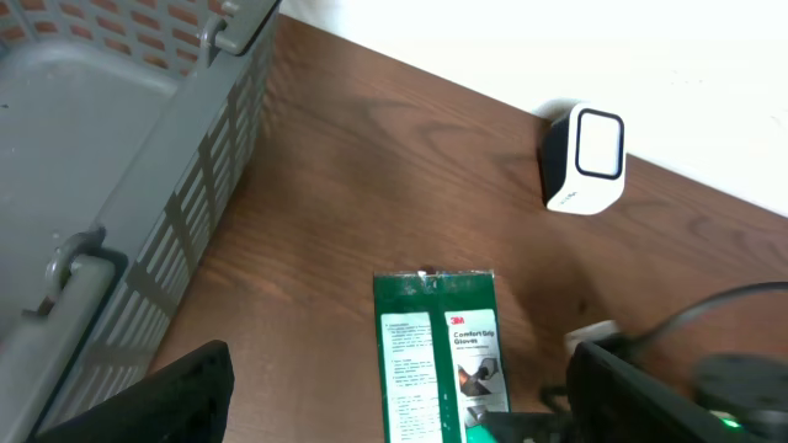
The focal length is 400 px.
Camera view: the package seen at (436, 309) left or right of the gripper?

Right, as far as I can tell.

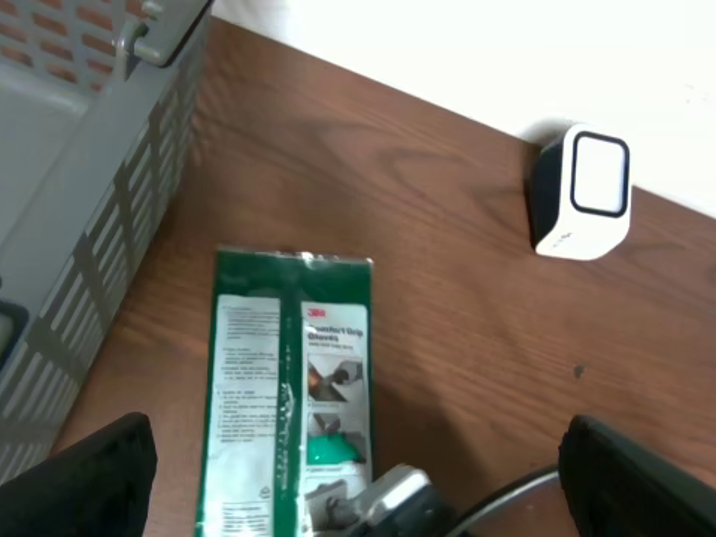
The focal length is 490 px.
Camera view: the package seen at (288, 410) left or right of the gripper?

Left, as far as I can tell.

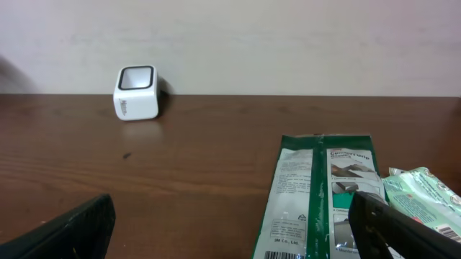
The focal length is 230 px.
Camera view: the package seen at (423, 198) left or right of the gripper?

Right, as far as I can tell.

